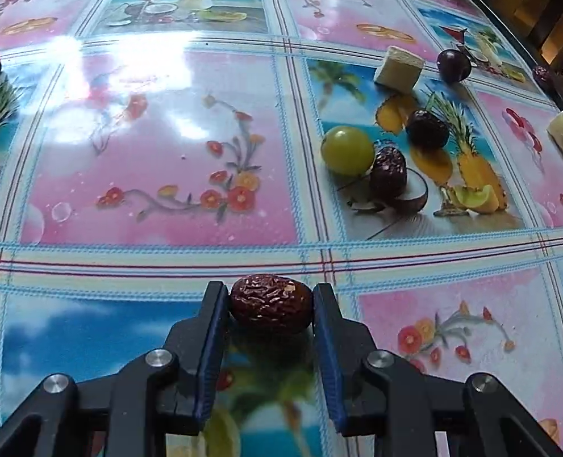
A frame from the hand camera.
| farther item, the spot at pixel (557, 81) vs the spot at pixel (36, 377) | the spot at pixel (557, 81) |
| farther item, the spot at pixel (408, 80) vs the spot at pixel (425, 243) | the spot at pixel (408, 80) |
| farther item, the spot at pixel (418, 243) vs the spot at pixel (59, 338) | the spot at pixel (418, 243) |
| depth reading for the spot at pixel (21, 202) | 12.9 cm |
| the spot at pixel (418, 243) → the spot at pixel (21, 202) length | 18.9 cm |
